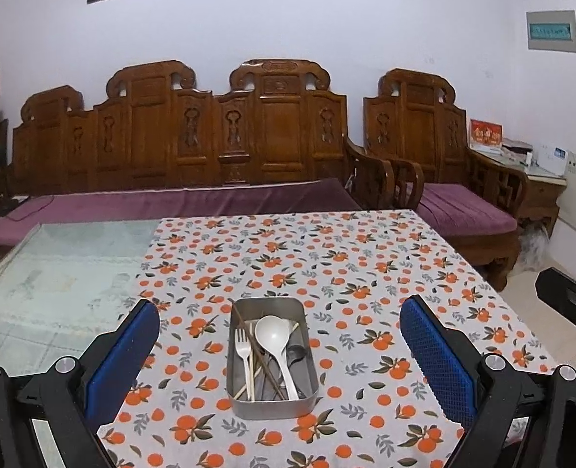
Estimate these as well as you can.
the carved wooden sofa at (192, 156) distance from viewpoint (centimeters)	146.6
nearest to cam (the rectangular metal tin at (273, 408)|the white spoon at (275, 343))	rectangular metal tin
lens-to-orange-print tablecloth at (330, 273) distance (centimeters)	68.0
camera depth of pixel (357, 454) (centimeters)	31.1
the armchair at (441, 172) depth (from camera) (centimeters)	161.0
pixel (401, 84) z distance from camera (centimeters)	146.1
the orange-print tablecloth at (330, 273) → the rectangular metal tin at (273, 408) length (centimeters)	37.9
